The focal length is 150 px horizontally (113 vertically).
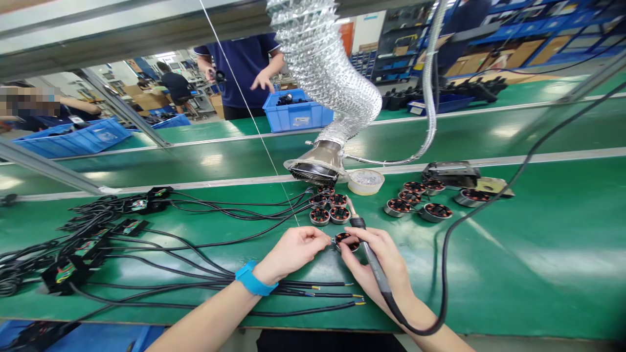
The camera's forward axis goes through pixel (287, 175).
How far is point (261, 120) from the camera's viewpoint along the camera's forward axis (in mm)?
1161

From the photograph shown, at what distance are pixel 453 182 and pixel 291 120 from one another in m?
0.69

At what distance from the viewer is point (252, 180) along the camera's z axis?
54.3 centimetres

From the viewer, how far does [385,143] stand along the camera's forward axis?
1576 mm

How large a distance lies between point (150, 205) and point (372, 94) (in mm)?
720

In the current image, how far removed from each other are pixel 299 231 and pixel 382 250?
128mm

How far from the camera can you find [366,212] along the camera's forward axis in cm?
37.6

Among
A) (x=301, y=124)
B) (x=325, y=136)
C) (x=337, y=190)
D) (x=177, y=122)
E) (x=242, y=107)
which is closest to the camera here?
(x=325, y=136)

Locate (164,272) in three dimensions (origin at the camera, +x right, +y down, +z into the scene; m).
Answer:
(-0.264, 0.277, 0.329)

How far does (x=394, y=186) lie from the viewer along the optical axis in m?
0.43

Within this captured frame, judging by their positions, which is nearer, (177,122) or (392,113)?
(392,113)

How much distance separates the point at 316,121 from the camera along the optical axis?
77.9 cm

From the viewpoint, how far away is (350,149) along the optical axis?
8.220 feet

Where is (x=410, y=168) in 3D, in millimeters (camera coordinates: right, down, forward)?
(369, -27, 457)

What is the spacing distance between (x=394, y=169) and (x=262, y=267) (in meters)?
0.48

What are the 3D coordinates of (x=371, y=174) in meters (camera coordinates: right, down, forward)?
(0.240, -0.006, 0.437)

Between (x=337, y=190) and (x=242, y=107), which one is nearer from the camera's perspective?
(x=337, y=190)

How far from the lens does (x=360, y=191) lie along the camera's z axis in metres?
0.42

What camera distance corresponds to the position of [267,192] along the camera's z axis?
0.47 m

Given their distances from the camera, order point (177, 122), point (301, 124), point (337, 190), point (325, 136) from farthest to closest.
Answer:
1. point (177, 122)
2. point (301, 124)
3. point (337, 190)
4. point (325, 136)

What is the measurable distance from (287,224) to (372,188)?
0.838 feet

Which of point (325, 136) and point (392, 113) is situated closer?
point (325, 136)

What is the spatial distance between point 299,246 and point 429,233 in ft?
0.98
